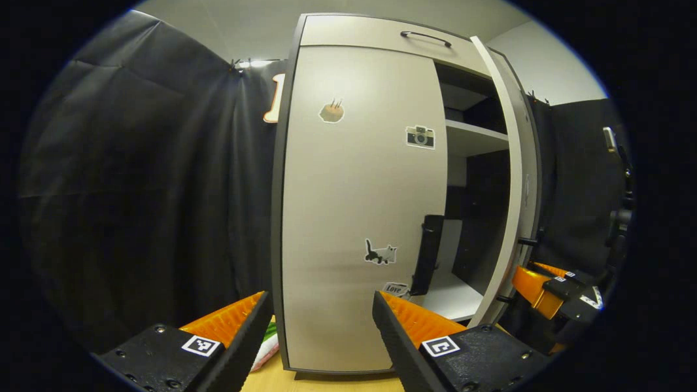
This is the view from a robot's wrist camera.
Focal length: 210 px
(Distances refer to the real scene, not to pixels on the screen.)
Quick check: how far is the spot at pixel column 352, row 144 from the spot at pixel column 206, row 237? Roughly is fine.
60 centimeters.
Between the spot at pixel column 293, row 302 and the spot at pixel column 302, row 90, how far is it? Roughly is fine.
39 centimeters.
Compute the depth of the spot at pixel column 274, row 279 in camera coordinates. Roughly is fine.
29 centimeters.
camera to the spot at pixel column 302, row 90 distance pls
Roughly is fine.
28 centimeters.
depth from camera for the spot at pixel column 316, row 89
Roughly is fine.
28 centimeters.
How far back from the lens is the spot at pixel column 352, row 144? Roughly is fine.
29 centimeters.
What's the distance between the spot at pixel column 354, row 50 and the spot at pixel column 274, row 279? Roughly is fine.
46 centimeters.
